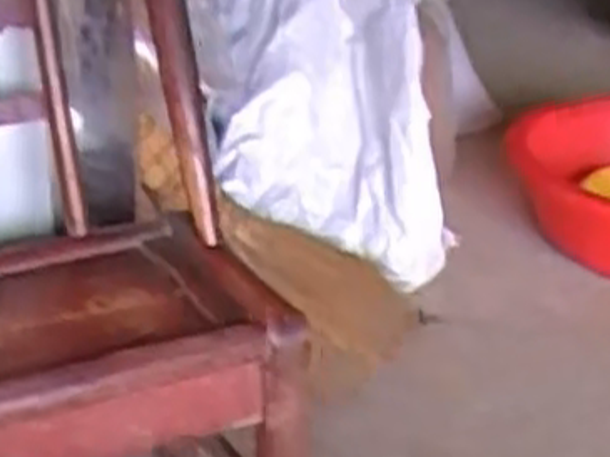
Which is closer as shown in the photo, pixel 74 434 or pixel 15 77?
pixel 74 434

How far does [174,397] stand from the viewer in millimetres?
996

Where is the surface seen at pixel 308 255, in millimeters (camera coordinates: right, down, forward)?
(4, 32, 1477)

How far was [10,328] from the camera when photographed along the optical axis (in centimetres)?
102.3

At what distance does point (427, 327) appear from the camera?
1.62m

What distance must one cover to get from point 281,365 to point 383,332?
1.670 feet

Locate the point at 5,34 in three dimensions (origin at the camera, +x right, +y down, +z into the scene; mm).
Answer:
(-261, -169, 1073)

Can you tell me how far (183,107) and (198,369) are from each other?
23.3 cm

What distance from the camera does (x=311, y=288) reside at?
145.6 cm

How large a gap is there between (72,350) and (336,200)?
0.72m

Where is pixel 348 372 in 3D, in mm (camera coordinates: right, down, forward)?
(51, 169, 1434)

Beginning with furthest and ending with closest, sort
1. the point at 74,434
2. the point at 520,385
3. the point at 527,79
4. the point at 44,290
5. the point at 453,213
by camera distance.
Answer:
the point at 527,79, the point at 453,213, the point at 520,385, the point at 44,290, the point at 74,434

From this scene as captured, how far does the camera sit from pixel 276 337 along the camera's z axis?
1.02 m

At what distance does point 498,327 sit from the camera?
5.365 ft

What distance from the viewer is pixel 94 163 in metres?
1.21

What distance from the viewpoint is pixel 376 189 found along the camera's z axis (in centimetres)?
173.6

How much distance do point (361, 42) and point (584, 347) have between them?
1.684 feet

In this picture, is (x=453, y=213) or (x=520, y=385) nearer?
(x=520, y=385)

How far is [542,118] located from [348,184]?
0.41 m

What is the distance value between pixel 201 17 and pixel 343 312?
1.290ft

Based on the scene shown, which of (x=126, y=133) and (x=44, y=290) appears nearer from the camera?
(x=44, y=290)

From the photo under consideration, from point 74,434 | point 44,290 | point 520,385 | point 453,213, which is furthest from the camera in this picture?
point 453,213

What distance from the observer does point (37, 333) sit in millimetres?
1025
